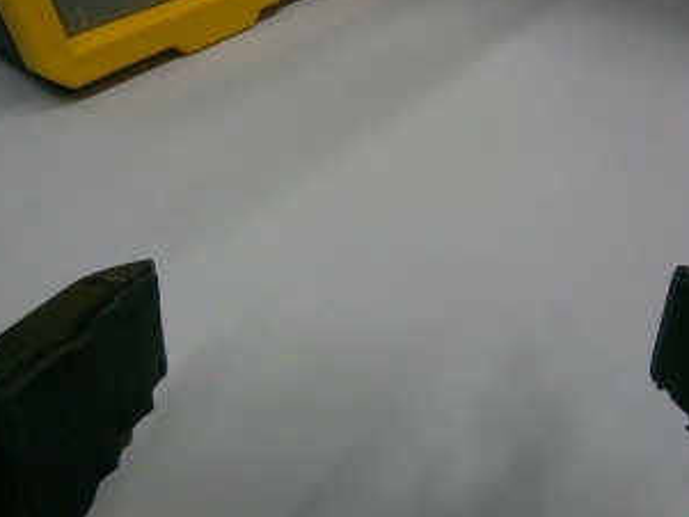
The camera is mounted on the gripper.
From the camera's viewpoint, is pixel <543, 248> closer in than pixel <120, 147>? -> Yes
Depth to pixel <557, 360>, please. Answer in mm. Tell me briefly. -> Roughly 155 millimeters from the viewpoint.
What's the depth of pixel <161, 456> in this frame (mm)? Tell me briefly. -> About 136 millimeters from the camera.
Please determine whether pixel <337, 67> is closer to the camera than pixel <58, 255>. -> No
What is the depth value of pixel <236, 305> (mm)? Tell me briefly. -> It's about 170 millimeters away.
